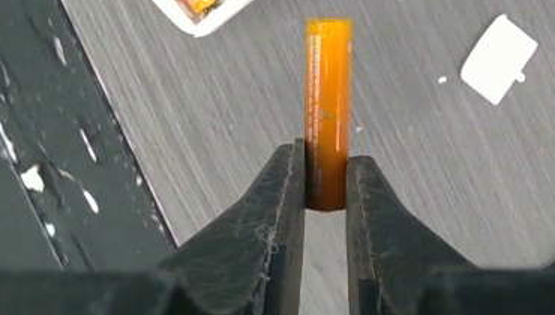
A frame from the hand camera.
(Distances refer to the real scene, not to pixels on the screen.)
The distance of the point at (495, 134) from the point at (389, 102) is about 74 millimeters.
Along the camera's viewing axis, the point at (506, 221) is 416 millimeters out.
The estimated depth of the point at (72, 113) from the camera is 386 millimeters.
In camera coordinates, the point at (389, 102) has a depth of 401 millimeters.
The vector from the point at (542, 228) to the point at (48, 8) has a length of 335 millimeters.
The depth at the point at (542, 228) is 418 millimeters.
